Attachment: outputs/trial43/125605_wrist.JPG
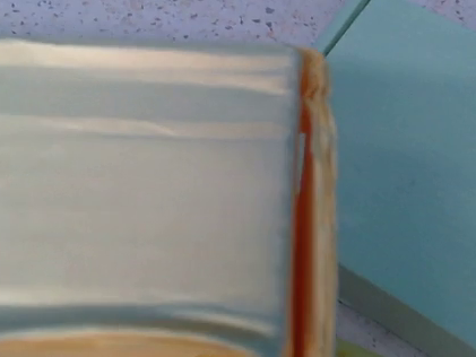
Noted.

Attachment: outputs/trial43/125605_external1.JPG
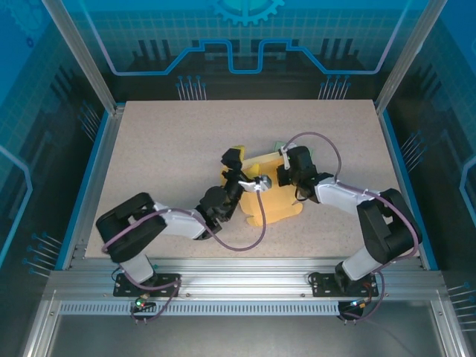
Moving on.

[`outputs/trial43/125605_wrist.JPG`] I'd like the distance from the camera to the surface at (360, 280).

About 13.2 centimetres.

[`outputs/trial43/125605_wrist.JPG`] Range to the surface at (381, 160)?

About 14.3 centimetres.

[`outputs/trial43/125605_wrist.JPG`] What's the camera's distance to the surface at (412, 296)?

About 12.4 centimetres.

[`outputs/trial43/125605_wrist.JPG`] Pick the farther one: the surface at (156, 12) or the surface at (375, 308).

The surface at (156, 12).

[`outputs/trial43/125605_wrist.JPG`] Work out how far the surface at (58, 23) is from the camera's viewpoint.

About 23.7 centimetres.

